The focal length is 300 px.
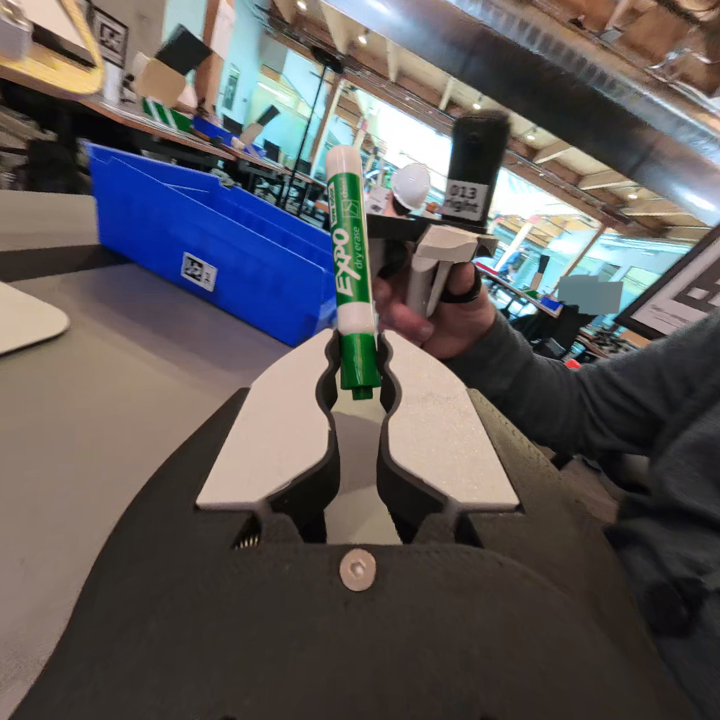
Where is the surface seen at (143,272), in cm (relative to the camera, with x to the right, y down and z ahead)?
(-25.0, -10.1, 34.8)

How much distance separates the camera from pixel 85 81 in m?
0.20

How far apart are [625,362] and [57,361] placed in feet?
1.84

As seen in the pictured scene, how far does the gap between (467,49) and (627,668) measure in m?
4.68

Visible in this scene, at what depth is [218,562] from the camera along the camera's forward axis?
49 millimetres

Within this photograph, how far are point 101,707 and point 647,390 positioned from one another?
0.48 meters

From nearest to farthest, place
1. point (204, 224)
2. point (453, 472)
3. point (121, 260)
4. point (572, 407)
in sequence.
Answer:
point (453, 472), point (204, 224), point (121, 260), point (572, 407)

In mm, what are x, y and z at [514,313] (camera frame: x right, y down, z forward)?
(2525, -762, 4930)

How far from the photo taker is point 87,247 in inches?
13.44

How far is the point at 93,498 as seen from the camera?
5.97 inches

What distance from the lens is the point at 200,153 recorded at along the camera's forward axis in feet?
7.69

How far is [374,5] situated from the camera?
312.8cm

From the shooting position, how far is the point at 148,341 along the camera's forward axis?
10.26 inches

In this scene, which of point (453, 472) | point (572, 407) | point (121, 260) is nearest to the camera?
point (453, 472)

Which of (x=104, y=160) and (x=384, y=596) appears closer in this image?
(x=384, y=596)

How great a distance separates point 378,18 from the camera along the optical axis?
320.8cm

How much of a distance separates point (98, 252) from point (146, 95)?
246.4 centimetres

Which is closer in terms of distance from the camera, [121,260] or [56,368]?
[56,368]

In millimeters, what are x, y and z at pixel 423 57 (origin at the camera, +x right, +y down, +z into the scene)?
(718, -3398, 3390)

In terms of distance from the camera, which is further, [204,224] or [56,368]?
[204,224]

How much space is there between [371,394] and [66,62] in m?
0.28

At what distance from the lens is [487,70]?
3.24 metres

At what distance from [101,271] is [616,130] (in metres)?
4.83
